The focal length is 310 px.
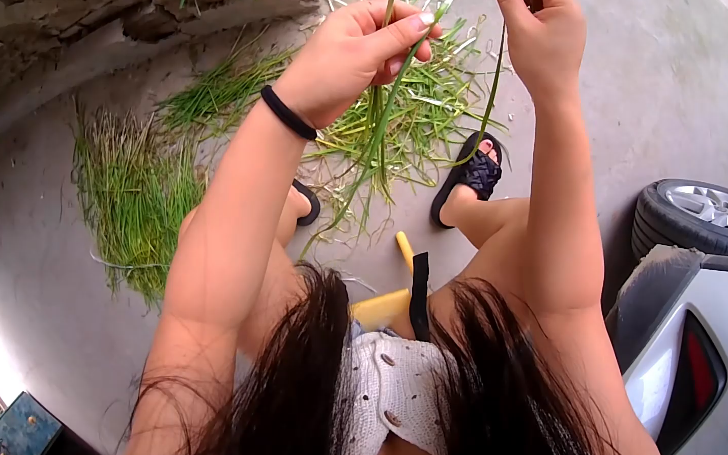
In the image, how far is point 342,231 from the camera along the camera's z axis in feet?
2.575

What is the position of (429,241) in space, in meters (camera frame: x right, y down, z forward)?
(0.170, 0.038, 0.797)

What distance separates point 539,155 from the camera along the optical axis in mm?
223

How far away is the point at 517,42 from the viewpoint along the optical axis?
0.173 metres

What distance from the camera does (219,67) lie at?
620 millimetres

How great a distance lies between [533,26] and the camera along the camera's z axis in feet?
0.525

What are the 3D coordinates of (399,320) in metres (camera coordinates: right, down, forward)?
(0.066, 0.171, 0.553)

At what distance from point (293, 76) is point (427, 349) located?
329mm

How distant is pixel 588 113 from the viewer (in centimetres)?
67.7

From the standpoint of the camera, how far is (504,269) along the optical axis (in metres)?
0.313

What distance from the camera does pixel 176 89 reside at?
646mm

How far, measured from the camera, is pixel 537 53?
0.546 feet

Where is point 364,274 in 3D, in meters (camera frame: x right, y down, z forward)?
(0.001, 0.126, 0.821)

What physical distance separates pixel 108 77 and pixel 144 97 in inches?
6.87
